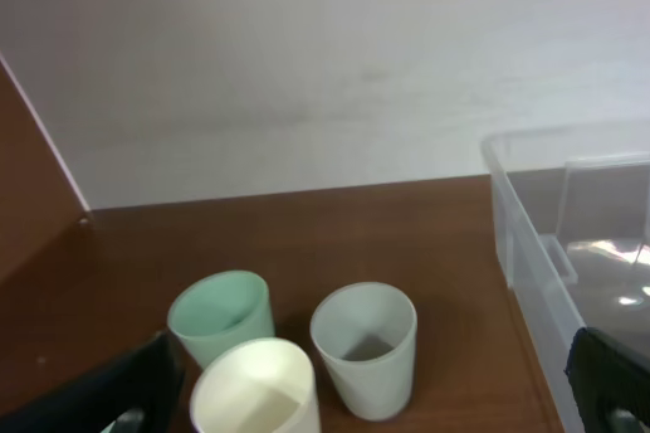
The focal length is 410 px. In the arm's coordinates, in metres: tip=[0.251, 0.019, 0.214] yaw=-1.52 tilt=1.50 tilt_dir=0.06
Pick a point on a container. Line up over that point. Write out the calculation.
Container: pixel (635, 205)
Where the gripper would land: below the image
Offset right in the image: about 0.264 m
Offset up in the image: about 0.318 m
Image right, in the arm's axes = (cos(yaw), sin(yaw)) = (cos(-1.52), sin(-1.52)) = (0.051, -0.999)
Image up, in the arm's axes = (-sin(yaw), cos(yaw)) = (0.999, 0.051)
Move = offset right * image right + offset up * image up = 0.264 * (0.051, -0.999) + 0.318 * (0.999, 0.051) = (0.331, -0.248) m
Goal = tip + move = (0.251, 0.019) + (0.331, -0.248) = (0.582, -0.229) m
Length of the move = sqrt(0.331^2 + (-0.248)^2) = 0.414 m
Lined up before moving (within 0.02 m)? 0.414 >= 0.02, so no
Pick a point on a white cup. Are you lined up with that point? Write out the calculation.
White cup: pixel (365, 317)
Where the gripper would land: below the image
Offset right in the image: about -0.029 m
Offset up in the image: about 0.182 m
Image right, in the arm's axes = (cos(yaw), sin(yaw)) = (cos(-1.52), sin(-1.52)) = (0.051, -0.999)
Image up, in the arm's axes = (-sin(yaw), cos(yaw)) = (0.999, 0.051)
Move = offset right * image right + offset up * image up = -0.029 * (0.051, -0.999) + 0.182 * (0.999, 0.051) = (0.180, 0.038) m
Goal = tip + move = (0.251, 0.019) + (0.180, 0.038) = (0.431, 0.057) m
Length of the move = sqrt(0.180^2 + 0.038^2) = 0.184 m
Lined up (within 0.02 m)? 0.184 >= 0.02, so no
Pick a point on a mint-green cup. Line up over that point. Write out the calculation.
Mint-green cup: pixel (219, 315)
Where the gripper would land: below the image
Offset right in the image: about -0.164 m
Offset up in the image: about 0.206 m
Image right, in the arm's axes = (cos(yaw), sin(yaw)) = (cos(-1.52), sin(-1.52)) = (0.051, -0.999)
Image up, in the arm's axes = (-sin(yaw), cos(yaw)) = (0.999, 0.051)
Move = offset right * image right + offset up * image up = -0.164 * (0.051, -0.999) + 0.206 * (0.999, 0.051) = (0.197, 0.174) m
Goal = tip + move = (0.251, 0.019) + (0.197, 0.174) = (0.448, 0.193) m
Length of the move = sqrt(0.197^2 + 0.174^2) = 0.263 m
Lined up before moving (within 0.02 m)? 0.263 >= 0.02, so no
